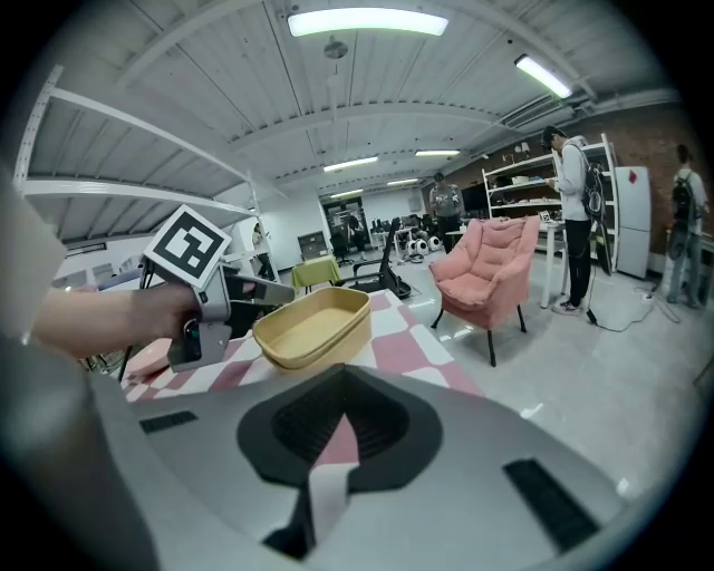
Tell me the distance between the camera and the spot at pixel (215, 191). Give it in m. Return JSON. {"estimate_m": 1.49}
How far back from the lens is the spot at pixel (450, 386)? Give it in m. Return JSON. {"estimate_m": 0.14}
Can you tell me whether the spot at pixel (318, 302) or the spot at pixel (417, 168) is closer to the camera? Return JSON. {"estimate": "spot at pixel (318, 302)"}
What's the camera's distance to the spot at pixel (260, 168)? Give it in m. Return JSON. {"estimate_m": 2.98}
